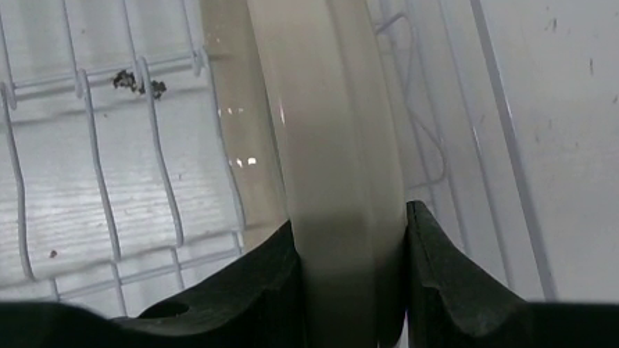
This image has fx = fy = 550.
Question: Does the upright prongs near [97, 161] lie left or right of the jaws? Reply in plain English.
Answer: With the gripper as reference, the upright prongs near [97, 161] sits to the left.

Question: Would a 20cm advance of the TCP along its approach vector fall short of the upright prongs near [97, 161]?
Answer: no

